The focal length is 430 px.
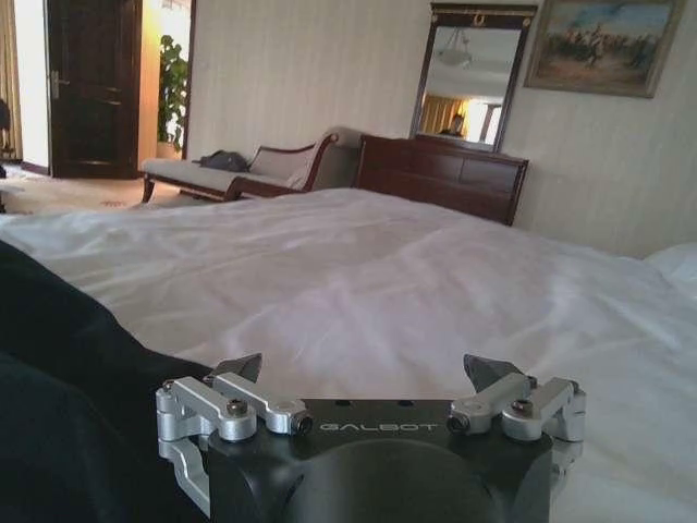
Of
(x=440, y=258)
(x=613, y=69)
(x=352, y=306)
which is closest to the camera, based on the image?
(x=352, y=306)

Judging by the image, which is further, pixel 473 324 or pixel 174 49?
pixel 174 49

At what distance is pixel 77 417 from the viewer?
8.24 inches

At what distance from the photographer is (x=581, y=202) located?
303.1 centimetres

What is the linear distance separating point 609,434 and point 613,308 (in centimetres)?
32.3

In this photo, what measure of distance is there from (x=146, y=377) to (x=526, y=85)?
339.0cm

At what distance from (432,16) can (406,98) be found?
0.597 meters

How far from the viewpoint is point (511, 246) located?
96.2 cm

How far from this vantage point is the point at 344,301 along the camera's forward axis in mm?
502

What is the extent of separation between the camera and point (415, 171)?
300.5cm

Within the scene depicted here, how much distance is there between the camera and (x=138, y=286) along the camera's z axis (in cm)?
44.6

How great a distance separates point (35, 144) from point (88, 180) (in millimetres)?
564

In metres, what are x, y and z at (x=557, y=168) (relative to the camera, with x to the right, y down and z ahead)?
(1.538, -0.702, 3.057)

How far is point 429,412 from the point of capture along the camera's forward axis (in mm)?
135

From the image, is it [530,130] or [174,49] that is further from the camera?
[174,49]

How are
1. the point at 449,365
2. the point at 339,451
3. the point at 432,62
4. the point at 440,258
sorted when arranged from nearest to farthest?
the point at 339,451 → the point at 449,365 → the point at 440,258 → the point at 432,62

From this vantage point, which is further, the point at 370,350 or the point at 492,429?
the point at 370,350

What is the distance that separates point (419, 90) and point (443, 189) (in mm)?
911

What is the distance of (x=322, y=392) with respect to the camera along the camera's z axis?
34.2cm

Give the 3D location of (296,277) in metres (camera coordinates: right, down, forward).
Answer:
(-0.060, 0.015, 0.547)

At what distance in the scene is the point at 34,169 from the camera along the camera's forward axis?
165.94 inches

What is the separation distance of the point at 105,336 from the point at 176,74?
533.3 cm

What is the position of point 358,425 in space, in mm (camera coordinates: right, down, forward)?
(5, 48, 127)
